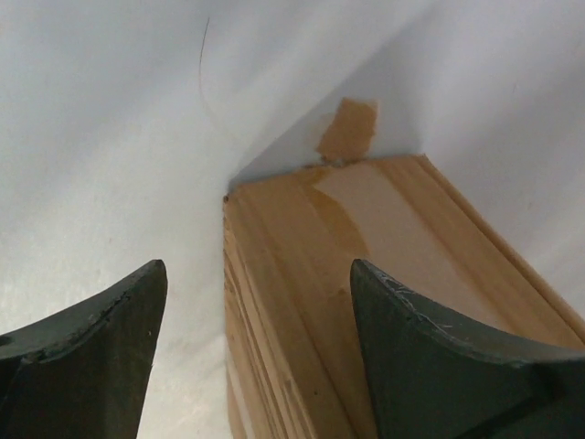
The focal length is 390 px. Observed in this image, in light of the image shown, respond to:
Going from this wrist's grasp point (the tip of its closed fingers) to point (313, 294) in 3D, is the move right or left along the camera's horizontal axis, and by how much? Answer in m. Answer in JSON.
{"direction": "right", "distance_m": 0.021}

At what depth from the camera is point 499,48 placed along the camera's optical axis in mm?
224

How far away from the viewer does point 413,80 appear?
0.215 metres

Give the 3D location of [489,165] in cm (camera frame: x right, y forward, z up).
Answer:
(14.1, 29.3, 3.9)

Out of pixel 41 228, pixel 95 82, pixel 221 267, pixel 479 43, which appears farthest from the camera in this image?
pixel 221 267

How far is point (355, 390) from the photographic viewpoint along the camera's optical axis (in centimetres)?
13.3

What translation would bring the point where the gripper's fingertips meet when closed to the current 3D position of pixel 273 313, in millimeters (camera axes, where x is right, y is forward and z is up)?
(6, 4, -18)

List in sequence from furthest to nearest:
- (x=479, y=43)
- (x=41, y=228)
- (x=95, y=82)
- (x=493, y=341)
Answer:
(x=479, y=43), (x=41, y=228), (x=95, y=82), (x=493, y=341)

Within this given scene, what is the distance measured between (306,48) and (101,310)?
14.2 centimetres

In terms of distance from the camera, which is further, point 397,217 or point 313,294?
point 397,217

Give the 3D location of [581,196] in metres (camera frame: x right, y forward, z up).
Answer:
(0.268, 0.382, 0.022)

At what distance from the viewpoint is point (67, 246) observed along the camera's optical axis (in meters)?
0.196

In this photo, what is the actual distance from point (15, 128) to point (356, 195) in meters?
0.160

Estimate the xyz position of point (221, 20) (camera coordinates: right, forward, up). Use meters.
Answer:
(-0.029, 0.156, 0.080)

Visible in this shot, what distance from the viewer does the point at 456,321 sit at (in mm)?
90

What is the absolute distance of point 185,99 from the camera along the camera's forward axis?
6.73 inches

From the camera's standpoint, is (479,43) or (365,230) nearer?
(365,230)

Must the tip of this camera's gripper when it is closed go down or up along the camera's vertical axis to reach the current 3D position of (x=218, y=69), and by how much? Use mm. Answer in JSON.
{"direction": "up", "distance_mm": 83}

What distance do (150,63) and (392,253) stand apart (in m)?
0.132

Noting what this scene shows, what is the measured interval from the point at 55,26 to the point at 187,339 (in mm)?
224

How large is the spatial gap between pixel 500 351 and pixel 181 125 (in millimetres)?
155

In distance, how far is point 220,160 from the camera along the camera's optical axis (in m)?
0.199

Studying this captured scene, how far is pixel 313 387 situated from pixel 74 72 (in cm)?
14.7

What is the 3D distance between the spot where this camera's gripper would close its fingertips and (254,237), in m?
0.035

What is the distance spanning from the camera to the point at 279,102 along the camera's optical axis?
0.191 meters

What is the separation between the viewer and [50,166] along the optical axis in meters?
0.166

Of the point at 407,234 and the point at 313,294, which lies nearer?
the point at 313,294
